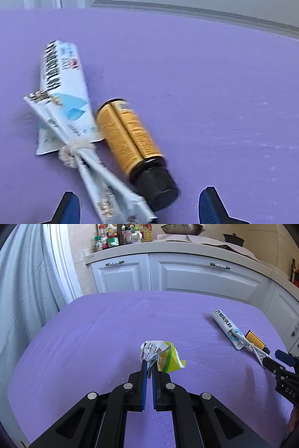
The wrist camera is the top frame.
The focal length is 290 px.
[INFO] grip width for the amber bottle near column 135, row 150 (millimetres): 24
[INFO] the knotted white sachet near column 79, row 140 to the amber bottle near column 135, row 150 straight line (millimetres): 37
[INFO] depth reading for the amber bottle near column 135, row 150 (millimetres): 151
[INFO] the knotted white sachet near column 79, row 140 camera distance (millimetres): 166
